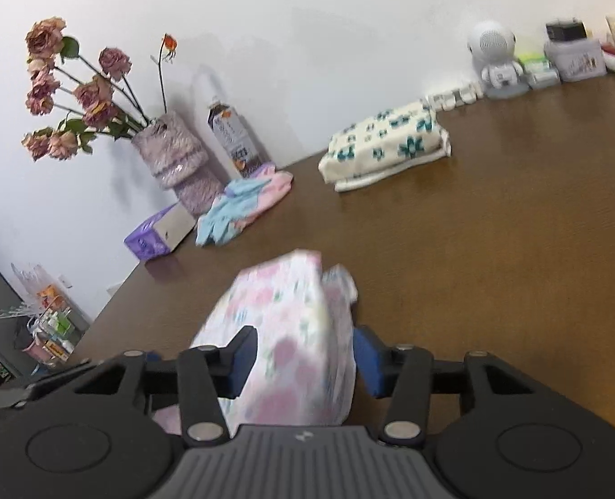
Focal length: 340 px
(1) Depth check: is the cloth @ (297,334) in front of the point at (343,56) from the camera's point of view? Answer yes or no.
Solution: Yes.
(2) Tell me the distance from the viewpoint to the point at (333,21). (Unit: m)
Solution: Its depth is about 0.518 m.
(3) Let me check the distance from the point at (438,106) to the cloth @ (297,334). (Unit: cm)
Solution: Roughly 52.0 cm in a straight line.
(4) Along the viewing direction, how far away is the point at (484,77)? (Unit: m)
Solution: Maybe 0.474 m.
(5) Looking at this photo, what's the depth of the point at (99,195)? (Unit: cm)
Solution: Somewhere near 97.9 cm.
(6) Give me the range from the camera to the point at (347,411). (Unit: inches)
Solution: Its depth is about 7.1 in.
